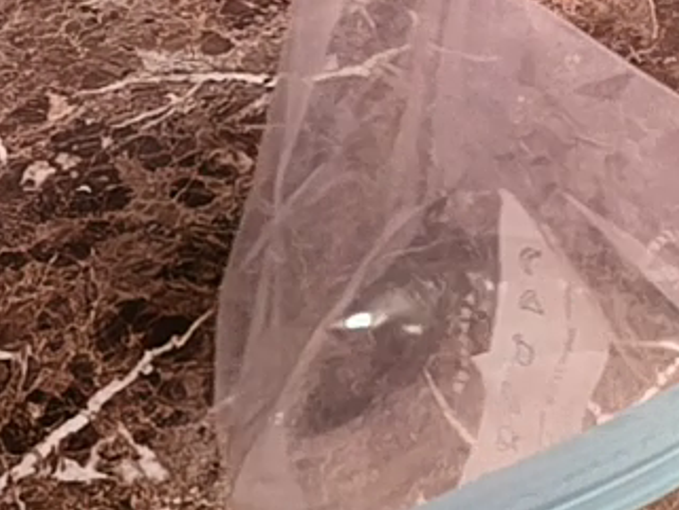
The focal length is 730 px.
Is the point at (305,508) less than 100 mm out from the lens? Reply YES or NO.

NO

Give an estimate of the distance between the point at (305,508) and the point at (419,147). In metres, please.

roughly 0.182 m

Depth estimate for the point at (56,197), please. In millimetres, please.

roughly 298 mm

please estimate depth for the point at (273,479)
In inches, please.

roughly 11.1 in

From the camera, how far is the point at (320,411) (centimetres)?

roughly 29.8 cm

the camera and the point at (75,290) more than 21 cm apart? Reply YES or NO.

YES

